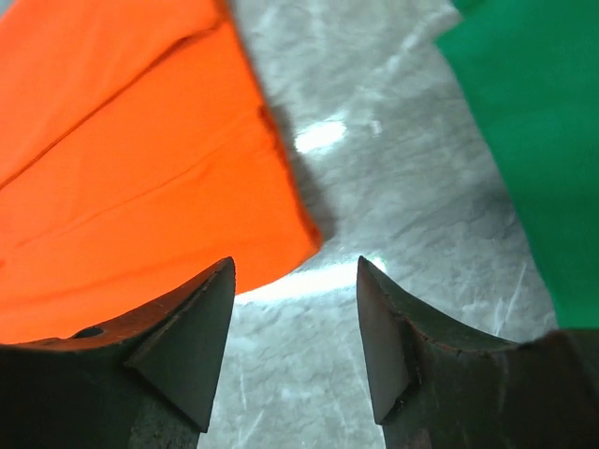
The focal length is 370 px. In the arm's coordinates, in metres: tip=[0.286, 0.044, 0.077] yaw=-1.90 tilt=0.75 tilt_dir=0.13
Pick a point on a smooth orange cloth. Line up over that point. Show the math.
Smooth orange cloth: at (144, 168)
Where the gripper would land: (343, 231)
Offset right in the picture ≈ -0.138 m
Offset up in the picture ≈ 0.032 m
Picture right, in the arm's axes = (cos(yaw), sin(yaw)) = (cos(-1.90), sin(-1.90)) = (-0.323, -0.946)
Picture up, in the arm's axes = (-sin(yaw), cos(yaw)) = (0.946, -0.323)
Move = offset right × picture right + offset up × picture up = -0.138 × (-0.323, -0.946) + 0.032 × (0.946, -0.323) = (0.075, 0.120) m
New position = tip + move = (0.286, 0.044) + (0.075, 0.120) = (0.361, 0.164) m
Length of the move = √(0.075² + 0.120²) = 0.142 m
Lined up already (within 0.02 m)? 0.142 ≥ 0.02, so no
